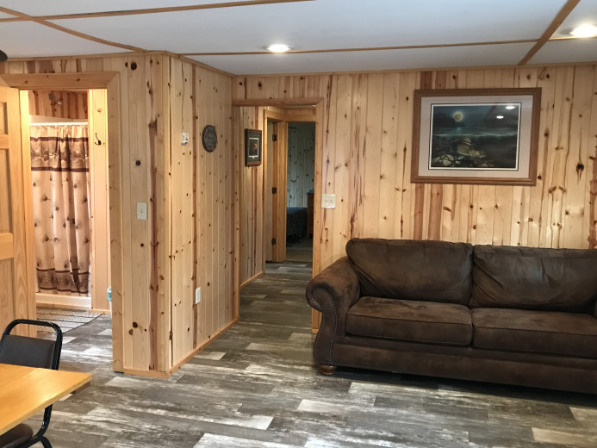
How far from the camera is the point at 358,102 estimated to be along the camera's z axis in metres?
4.65

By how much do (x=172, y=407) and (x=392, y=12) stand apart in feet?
8.51

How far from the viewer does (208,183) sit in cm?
449

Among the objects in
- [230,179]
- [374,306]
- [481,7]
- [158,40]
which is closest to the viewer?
[481,7]

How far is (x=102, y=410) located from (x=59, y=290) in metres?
2.53

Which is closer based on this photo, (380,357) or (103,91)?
(380,357)

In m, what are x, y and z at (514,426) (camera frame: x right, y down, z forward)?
(1.25, 1.18, 3.23)

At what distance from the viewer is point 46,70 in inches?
159

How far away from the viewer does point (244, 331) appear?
4940mm

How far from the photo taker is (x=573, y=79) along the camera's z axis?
4231mm

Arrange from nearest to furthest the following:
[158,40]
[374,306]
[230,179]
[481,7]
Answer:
[481,7] → [158,40] → [374,306] → [230,179]

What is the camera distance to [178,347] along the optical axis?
409 cm

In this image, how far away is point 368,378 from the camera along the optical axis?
3946 mm

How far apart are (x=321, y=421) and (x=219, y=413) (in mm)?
622

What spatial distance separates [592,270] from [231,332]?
2.92m

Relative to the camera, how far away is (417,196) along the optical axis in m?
4.61

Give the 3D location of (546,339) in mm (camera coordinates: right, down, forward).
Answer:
(1586, 735, 3566)

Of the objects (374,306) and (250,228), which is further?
(250,228)

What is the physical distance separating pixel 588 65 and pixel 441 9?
214 cm

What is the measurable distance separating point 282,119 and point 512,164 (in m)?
3.85

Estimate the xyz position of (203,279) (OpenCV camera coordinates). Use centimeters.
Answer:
(-76, 45, 447)

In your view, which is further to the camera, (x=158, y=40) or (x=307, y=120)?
(x=307, y=120)

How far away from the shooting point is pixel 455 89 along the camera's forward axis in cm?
442
